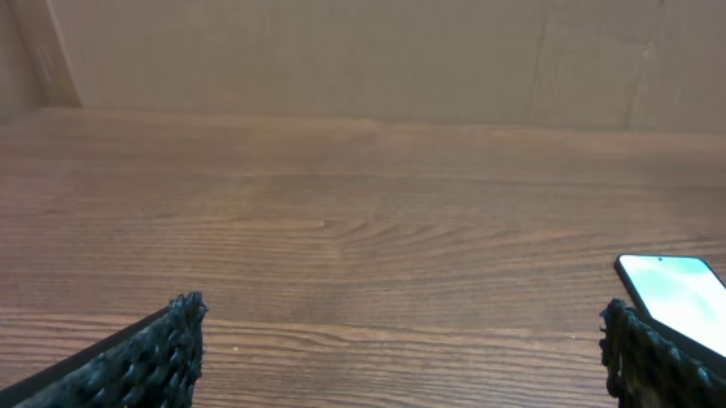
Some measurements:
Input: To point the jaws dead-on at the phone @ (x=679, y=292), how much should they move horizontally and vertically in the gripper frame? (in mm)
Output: 212 mm right / 152 mm down.
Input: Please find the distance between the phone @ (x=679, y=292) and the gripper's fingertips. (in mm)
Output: 318 mm.
